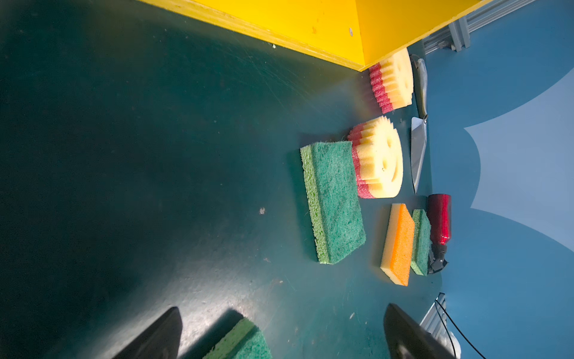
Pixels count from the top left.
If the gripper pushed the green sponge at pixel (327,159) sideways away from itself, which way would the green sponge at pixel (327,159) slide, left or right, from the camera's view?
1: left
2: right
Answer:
2
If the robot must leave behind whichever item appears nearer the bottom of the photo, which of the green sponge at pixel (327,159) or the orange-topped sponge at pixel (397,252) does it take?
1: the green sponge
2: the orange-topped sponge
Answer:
1
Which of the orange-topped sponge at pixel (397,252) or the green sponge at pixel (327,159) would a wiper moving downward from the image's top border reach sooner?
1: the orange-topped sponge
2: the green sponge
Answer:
2
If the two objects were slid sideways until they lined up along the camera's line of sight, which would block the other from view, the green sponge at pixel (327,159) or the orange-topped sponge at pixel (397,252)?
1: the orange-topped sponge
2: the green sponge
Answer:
2
